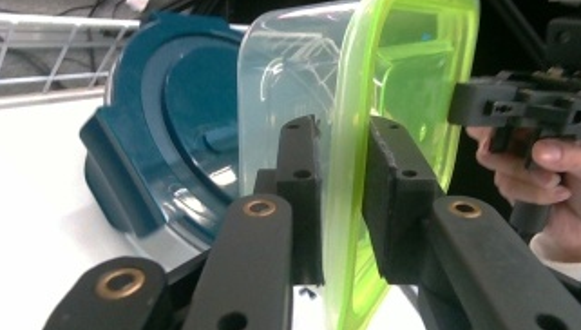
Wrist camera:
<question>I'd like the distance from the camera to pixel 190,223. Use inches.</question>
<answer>5.6 inches</answer>
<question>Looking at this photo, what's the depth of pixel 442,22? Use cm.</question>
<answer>18.5 centimetres</answer>
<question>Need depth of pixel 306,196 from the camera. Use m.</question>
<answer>0.083 metres</answer>
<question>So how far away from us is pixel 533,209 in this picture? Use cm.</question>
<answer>27.2 centimetres</answer>
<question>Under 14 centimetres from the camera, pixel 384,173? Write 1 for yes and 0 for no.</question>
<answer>1</answer>
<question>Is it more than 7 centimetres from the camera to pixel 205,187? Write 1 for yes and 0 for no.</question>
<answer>1</answer>
